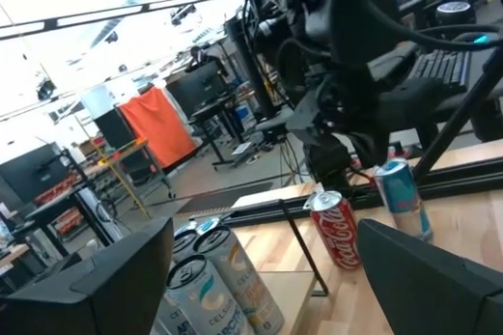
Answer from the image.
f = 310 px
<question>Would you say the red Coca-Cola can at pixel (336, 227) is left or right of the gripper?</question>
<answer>Right</answer>
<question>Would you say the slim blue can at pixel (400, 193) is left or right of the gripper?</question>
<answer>Right</answer>
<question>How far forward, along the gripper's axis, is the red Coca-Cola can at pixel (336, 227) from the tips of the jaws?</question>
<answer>Approx. 13.0 inches</answer>
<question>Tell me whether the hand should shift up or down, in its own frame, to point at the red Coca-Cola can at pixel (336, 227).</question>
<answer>Down</answer>
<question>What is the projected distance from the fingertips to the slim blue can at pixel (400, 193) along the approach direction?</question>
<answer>Approx. 13.0 inches</answer>
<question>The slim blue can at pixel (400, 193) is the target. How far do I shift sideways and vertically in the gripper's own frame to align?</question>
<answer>9.1 inches right / 5.0 inches down</answer>
